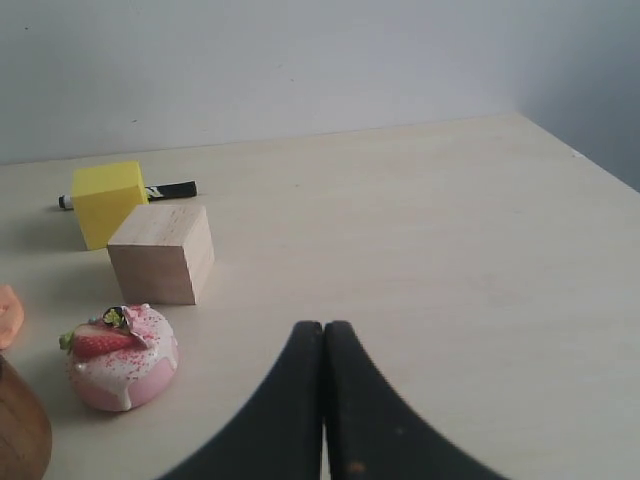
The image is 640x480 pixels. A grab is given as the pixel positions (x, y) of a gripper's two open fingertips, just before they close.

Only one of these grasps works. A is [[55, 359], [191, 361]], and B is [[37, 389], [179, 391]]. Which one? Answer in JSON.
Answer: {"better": "A", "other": "slips"}

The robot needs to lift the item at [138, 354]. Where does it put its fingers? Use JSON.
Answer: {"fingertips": [[60, 389], [177, 324]]}

